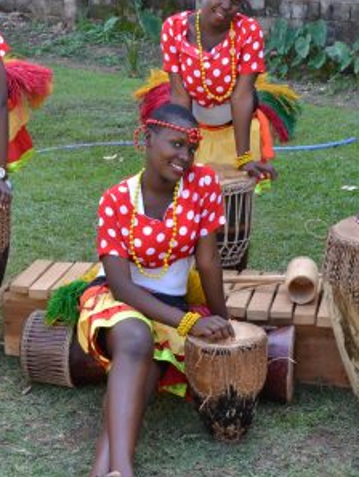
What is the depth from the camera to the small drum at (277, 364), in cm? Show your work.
Edges: (280, 326), (278, 402)
True span across the view ~ 29.0 cm
Apparent span = sqrt((280 - 278)**2 + (402 - 326)**2) = 76 px
Focal length ~ 1110 px
Depth = focal length * true span / apparent span = 1110 * 29.0 / 76 = 423.6 cm
